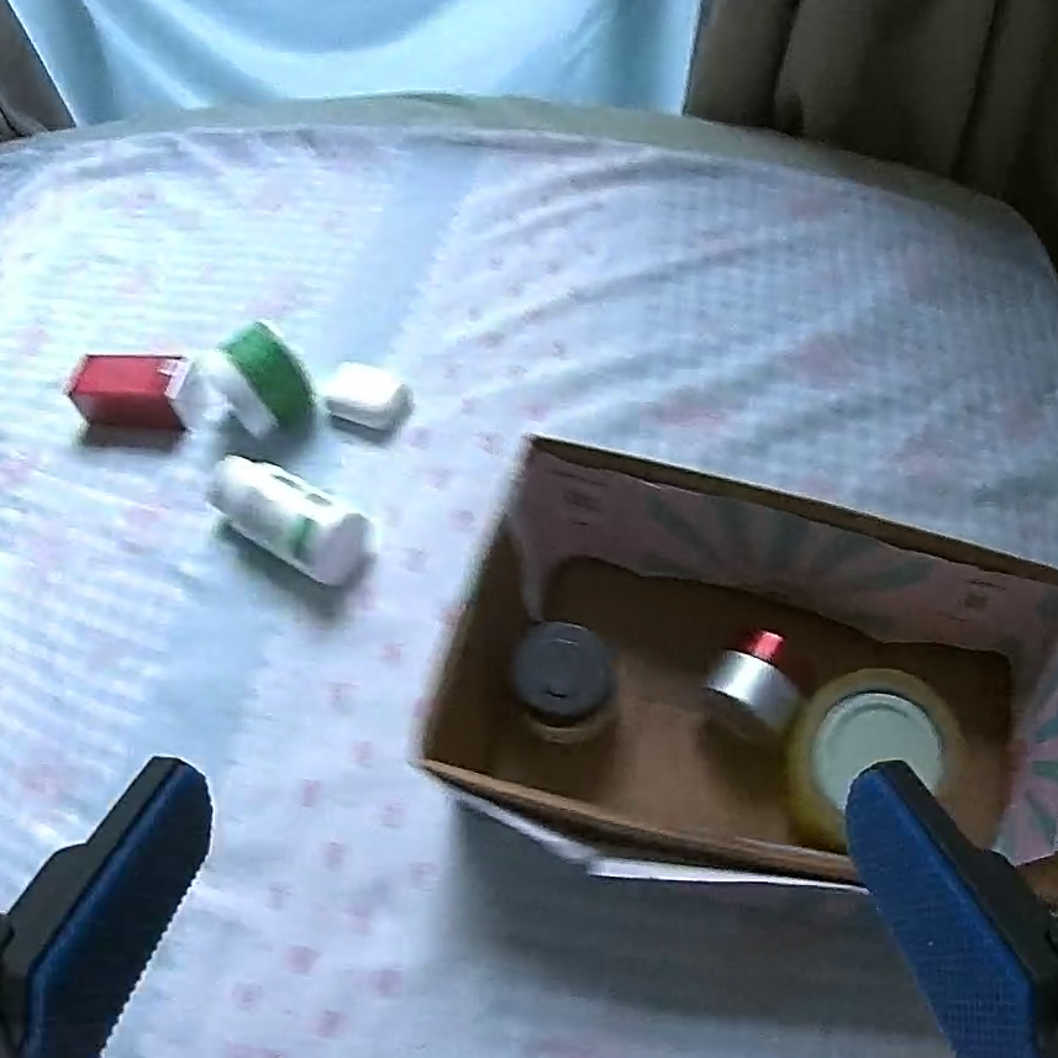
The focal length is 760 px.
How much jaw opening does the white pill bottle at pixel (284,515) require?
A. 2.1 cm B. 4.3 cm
B
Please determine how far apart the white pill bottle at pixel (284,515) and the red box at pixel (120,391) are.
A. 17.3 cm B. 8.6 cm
A
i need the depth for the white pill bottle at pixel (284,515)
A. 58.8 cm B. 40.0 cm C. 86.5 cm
B
